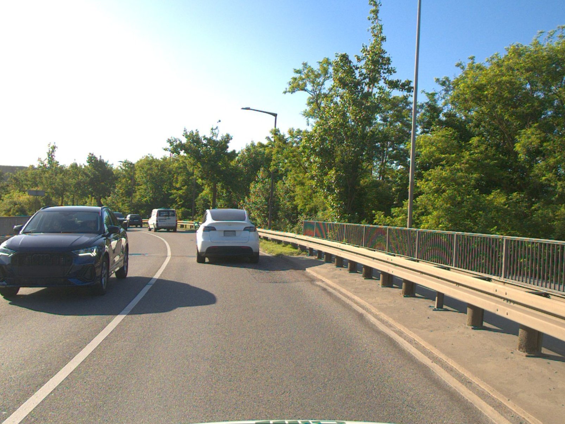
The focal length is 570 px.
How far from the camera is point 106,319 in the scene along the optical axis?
794 cm

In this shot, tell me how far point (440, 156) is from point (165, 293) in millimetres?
12975

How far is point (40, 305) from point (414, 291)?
625 centimetres

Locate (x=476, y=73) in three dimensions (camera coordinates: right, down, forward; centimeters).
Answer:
(648, -440, 1916)

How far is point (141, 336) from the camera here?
271 inches

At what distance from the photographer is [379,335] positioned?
7.02m

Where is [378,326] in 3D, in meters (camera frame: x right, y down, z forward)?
(1.28, 1.45, 7.62)

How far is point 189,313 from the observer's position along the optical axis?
8468 mm

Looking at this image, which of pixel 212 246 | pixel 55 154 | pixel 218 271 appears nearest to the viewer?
pixel 218 271

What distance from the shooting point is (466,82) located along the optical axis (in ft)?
66.5

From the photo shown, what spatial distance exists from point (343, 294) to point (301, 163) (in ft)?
71.2

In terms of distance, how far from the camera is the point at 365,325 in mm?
7607

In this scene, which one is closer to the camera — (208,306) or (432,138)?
(208,306)

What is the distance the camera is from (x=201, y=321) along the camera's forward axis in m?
7.94

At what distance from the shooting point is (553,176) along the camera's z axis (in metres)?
17.3

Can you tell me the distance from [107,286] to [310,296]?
3.93 metres

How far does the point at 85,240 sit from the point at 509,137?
1745cm

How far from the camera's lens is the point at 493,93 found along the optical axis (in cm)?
1900

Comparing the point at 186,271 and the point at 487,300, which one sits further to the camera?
the point at 186,271

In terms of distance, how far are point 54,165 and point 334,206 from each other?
190ft

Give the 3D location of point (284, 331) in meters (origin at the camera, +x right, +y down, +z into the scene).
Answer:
(0.02, 1.45, 7.29)

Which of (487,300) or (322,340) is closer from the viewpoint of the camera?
(487,300)

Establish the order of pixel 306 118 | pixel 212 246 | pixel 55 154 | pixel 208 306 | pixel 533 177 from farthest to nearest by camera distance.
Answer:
pixel 55 154
pixel 306 118
pixel 533 177
pixel 212 246
pixel 208 306
